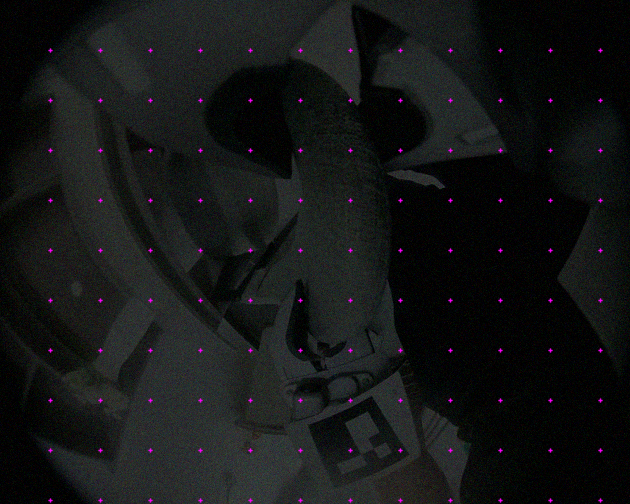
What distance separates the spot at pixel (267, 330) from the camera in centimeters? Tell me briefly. It's roughly 114.6 cm from the lens.
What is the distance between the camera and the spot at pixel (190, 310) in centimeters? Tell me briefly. 27.2 cm or so.
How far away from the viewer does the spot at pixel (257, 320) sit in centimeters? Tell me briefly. Around 115.4 cm.
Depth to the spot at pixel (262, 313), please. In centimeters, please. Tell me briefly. That's 109.2 cm.
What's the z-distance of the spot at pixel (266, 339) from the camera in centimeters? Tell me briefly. Close to 108.4 cm.
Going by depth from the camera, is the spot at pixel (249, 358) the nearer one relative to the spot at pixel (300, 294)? No.
